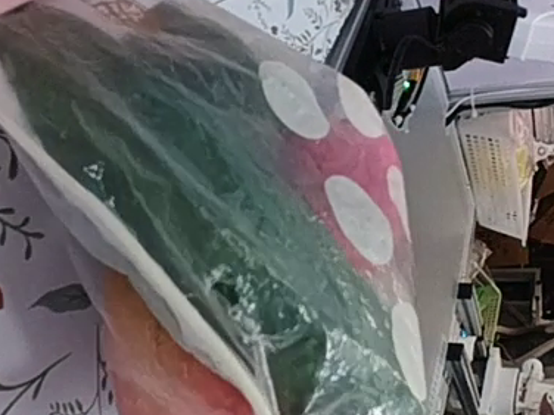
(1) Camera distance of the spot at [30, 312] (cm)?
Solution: 18.2 centimetres
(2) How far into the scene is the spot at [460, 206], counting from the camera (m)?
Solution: 0.805 metres
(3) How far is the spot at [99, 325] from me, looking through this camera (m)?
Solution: 0.211 metres
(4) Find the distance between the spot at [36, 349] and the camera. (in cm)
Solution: 18.3 centimetres
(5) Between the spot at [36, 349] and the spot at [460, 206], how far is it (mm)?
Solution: 744 millimetres
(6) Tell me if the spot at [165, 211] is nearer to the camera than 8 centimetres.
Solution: nope
